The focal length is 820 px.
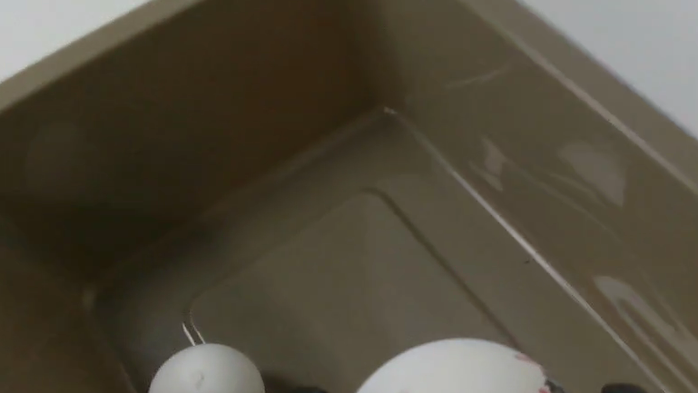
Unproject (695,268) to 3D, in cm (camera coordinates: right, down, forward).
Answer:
(10.9, 2.2, 24.9)

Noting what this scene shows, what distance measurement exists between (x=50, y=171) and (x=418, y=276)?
15.0cm

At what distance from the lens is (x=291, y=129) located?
38.1 cm

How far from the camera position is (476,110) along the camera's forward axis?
333mm

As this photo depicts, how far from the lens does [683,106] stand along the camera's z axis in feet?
0.805

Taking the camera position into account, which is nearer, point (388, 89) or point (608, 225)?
point (608, 225)

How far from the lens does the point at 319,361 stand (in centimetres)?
32.6

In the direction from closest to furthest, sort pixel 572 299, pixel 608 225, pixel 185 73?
pixel 608 225 → pixel 572 299 → pixel 185 73

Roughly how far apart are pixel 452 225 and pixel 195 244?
0.114 m

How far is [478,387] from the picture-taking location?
11.0cm

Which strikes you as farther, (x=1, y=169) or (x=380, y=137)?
(x=380, y=137)

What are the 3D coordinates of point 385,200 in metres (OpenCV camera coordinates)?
(0.016, 0.002, 0.365)

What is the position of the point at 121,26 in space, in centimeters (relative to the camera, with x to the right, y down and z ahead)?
(-8.6, -6.4, 33.0)

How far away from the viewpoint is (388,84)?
1.266ft

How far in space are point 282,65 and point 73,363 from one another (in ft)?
0.480

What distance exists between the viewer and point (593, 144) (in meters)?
0.269

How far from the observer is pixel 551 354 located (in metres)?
0.307

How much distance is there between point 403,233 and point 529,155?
2.74 inches

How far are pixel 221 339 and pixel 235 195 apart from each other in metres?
0.072

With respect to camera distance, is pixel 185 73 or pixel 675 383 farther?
pixel 185 73

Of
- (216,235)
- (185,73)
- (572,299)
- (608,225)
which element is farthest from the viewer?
(216,235)

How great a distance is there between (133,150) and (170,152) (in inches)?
0.60

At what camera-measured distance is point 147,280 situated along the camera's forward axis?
0.366 meters
